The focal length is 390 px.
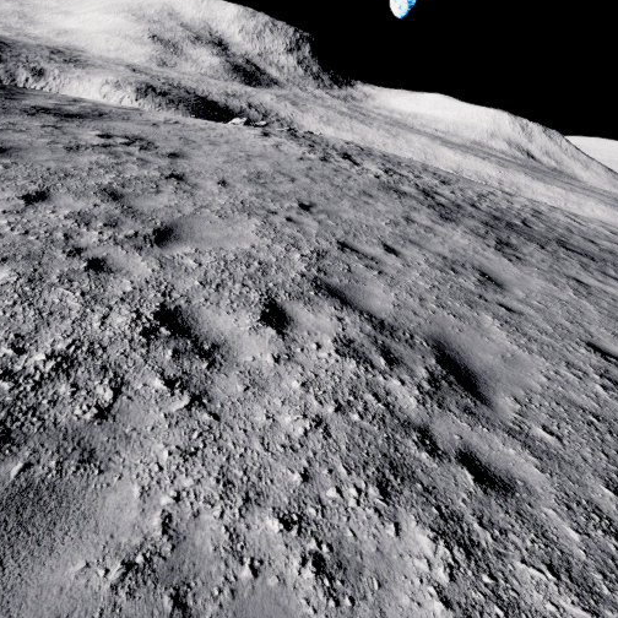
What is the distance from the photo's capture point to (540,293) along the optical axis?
24.5 ft

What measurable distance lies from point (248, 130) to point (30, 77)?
84.2 metres

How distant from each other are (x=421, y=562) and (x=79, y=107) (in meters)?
16.3

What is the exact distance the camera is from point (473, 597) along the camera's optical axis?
2.01 meters

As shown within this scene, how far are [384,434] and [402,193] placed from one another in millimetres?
12631

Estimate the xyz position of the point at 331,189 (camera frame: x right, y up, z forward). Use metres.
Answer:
(0.65, 3.47, 11.47)

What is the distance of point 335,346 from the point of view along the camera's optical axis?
3.86 meters

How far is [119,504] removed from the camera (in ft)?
6.49

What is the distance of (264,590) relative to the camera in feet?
5.90

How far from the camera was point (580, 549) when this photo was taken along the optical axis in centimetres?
244

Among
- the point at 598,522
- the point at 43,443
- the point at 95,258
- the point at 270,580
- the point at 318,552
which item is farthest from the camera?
the point at 95,258

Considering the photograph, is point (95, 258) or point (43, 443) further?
point (95, 258)

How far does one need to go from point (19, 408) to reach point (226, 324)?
1.78 metres

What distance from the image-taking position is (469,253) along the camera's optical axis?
8.85 m

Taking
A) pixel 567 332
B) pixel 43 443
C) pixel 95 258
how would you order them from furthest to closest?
1. pixel 567 332
2. pixel 95 258
3. pixel 43 443

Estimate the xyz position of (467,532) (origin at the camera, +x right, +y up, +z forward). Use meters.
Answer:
(0.94, -1.33, 2.34)

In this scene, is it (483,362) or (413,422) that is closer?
(413,422)

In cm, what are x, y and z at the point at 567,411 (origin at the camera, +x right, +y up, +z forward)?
(253, -101, 391)

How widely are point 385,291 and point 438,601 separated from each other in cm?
400

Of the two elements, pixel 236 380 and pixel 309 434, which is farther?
pixel 236 380

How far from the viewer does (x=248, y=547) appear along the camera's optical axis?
195cm

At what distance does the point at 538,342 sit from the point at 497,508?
11.3 feet

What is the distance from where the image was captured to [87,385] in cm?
265
